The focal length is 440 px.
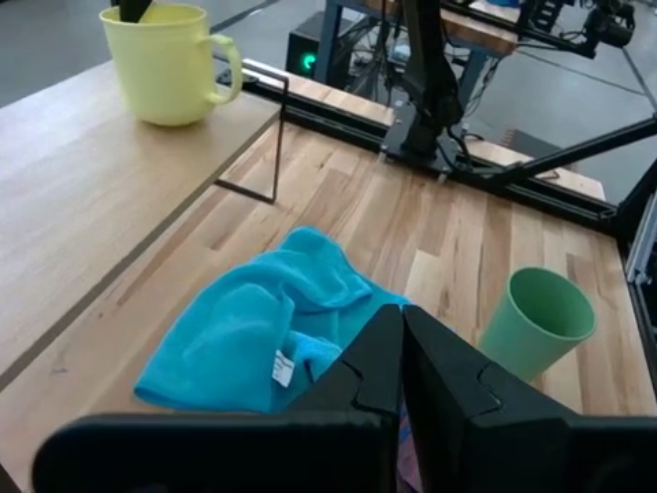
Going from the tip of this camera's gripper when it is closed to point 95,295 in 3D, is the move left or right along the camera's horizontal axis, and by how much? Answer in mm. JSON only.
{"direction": "left", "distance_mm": 170}

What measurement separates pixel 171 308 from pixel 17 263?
18.1 cm

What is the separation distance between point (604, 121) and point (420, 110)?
3.281m

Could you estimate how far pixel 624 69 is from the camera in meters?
3.915

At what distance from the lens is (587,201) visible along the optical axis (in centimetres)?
73.3

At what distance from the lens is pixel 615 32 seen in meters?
1.291

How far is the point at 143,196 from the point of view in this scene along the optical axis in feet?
1.197

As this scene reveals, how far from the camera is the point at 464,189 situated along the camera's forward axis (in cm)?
72.7

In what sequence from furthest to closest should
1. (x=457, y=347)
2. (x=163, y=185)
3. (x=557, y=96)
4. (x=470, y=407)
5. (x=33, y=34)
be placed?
(x=557, y=96)
(x=33, y=34)
(x=163, y=185)
(x=457, y=347)
(x=470, y=407)

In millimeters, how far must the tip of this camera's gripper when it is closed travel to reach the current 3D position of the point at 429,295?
448

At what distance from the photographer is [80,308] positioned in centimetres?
29.0

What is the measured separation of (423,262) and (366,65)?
222.1cm

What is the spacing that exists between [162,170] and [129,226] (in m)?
0.074

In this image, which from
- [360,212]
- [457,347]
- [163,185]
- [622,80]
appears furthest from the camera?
[622,80]

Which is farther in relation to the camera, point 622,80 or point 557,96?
point 622,80

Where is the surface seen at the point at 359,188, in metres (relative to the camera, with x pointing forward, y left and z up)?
(0.677, -0.048, 0.089)

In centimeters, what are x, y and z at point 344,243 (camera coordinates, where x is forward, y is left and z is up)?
(58.3, -2.2, 0.4)

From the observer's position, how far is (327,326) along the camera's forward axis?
1.503 ft

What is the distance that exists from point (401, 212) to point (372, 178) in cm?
8.5

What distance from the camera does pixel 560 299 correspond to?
1.384 feet

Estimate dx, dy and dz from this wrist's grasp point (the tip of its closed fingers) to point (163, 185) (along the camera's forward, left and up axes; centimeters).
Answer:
(27.1, 15.5, 7.0)

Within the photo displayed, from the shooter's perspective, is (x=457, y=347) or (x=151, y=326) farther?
(x=151, y=326)

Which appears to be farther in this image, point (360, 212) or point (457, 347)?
point (360, 212)

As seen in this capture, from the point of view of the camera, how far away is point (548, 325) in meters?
0.436

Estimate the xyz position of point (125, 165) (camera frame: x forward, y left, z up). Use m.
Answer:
(0.388, 0.170, 0.069)

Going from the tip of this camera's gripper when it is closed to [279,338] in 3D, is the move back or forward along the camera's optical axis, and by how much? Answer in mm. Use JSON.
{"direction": "forward", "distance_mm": 287}

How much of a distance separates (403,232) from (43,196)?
1.377 feet
